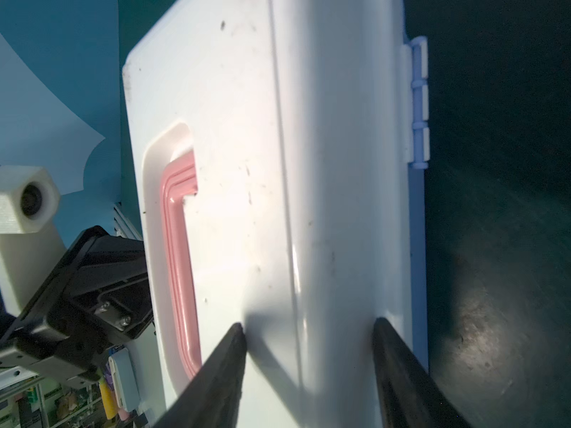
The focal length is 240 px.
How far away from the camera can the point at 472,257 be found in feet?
0.459

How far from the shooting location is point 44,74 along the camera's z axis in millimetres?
465

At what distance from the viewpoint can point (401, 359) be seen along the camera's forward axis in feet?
0.232

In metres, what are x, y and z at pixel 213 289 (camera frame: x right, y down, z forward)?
(-0.031, 0.030, 0.108)

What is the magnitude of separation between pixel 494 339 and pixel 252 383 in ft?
0.477

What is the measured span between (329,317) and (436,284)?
124 mm

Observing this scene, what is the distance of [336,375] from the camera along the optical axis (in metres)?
0.076

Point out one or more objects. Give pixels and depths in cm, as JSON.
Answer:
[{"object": "pink C-shaped handle", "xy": [178, 259], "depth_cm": 13.5}]

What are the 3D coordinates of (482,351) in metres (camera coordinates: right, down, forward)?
(0.124, 0.081, 0.144)

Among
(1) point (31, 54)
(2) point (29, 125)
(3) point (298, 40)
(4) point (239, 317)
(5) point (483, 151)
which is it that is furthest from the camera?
(2) point (29, 125)

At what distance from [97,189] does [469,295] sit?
747 mm

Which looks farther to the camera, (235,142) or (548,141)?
(548,141)

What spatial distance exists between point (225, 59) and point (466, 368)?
0.212 m

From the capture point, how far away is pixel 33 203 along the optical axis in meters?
0.154

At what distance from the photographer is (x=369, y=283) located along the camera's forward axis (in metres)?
0.079

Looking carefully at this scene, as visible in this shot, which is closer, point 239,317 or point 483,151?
point 239,317

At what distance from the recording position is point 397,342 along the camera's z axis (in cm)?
7.8

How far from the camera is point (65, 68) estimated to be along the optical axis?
1.566 ft
